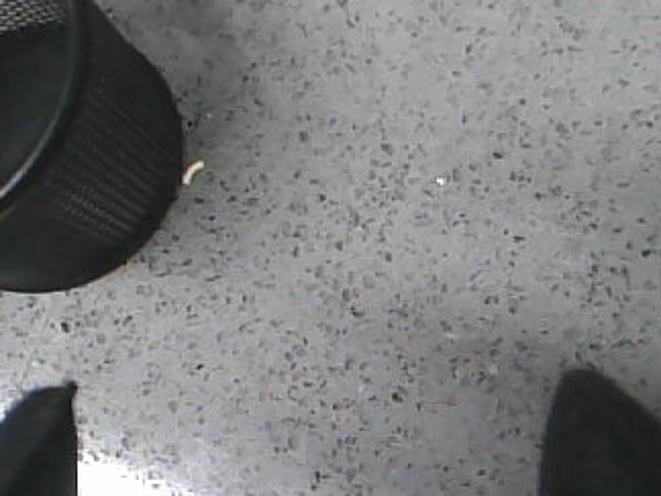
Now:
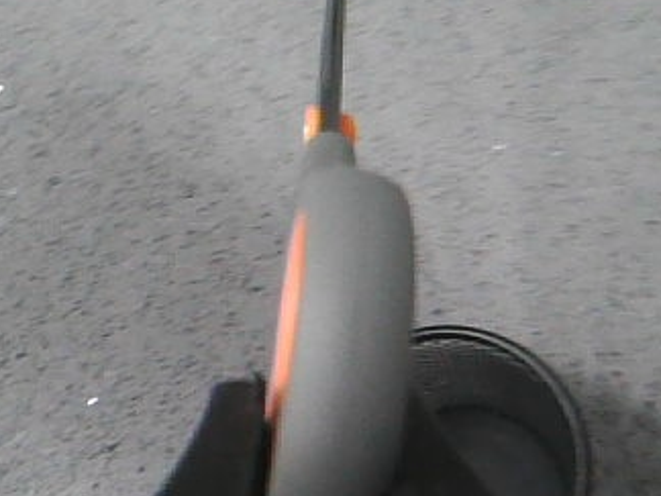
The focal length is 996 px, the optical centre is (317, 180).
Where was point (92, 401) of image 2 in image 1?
out of view
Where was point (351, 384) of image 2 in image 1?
moved
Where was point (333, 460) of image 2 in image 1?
moved
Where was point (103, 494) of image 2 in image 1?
out of view
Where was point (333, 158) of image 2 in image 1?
out of view
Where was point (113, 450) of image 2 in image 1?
out of view
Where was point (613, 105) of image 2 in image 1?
out of view
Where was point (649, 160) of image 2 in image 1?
out of view
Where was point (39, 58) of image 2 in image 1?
out of view
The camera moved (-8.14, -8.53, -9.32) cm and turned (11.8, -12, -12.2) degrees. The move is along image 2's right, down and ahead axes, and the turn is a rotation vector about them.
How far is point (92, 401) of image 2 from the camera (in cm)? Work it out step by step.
Same point in image 1: out of view, so can't triangulate
Estimated depth ≈ 45.1 cm
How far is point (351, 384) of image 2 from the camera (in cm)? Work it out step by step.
Same point in image 1: it moved, so can't triangulate
Estimated depth ≈ 8.0 cm
